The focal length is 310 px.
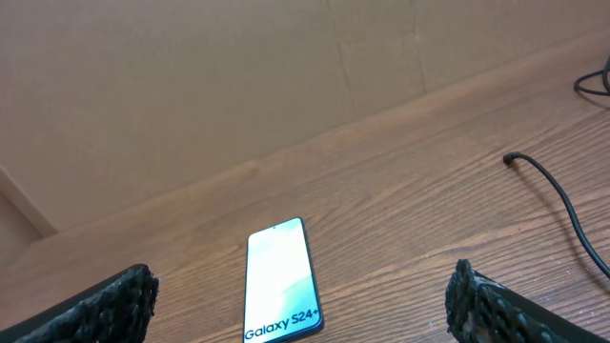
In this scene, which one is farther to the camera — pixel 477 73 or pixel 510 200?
pixel 477 73

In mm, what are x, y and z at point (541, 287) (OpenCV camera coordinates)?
(182, 89, 236)

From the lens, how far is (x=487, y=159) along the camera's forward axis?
15.19 inches

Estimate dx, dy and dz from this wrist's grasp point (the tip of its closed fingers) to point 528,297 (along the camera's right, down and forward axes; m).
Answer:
(0.171, 0.062, 0.138)

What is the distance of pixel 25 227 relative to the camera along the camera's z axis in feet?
2.078

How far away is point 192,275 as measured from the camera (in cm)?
38.5

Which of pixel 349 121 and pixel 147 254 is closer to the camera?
pixel 147 254

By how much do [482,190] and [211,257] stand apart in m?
0.339

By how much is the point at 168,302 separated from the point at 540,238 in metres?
0.391

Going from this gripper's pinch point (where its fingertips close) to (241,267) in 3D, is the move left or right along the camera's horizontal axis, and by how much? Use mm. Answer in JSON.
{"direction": "left", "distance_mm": 75}

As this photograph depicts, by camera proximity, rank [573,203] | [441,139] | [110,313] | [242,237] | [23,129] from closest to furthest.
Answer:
[110,313]
[573,203]
[242,237]
[441,139]
[23,129]

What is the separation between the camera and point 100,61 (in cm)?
52.2

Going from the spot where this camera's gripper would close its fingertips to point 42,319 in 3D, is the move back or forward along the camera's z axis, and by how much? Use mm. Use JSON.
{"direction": "back", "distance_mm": 34}

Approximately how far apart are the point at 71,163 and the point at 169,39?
308 millimetres

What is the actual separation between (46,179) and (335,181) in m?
0.564

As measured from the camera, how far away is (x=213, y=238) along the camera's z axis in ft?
1.442

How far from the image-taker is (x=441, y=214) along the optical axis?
0.334 meters

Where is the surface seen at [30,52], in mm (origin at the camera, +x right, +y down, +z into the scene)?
(-451, -196, 504)

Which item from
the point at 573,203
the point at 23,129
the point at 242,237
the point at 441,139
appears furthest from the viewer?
the point at 23,129

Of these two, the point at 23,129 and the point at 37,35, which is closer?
the point at 37,35

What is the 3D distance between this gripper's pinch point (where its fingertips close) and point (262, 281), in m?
0.248

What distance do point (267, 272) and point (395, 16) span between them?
0.495 m

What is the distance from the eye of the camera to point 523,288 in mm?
240

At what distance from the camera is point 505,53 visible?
0.616 meters

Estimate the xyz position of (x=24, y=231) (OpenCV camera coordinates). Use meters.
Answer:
(-0.584, 0.122, 0.636)

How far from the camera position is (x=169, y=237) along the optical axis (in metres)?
0.483

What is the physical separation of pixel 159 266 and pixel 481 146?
468mm
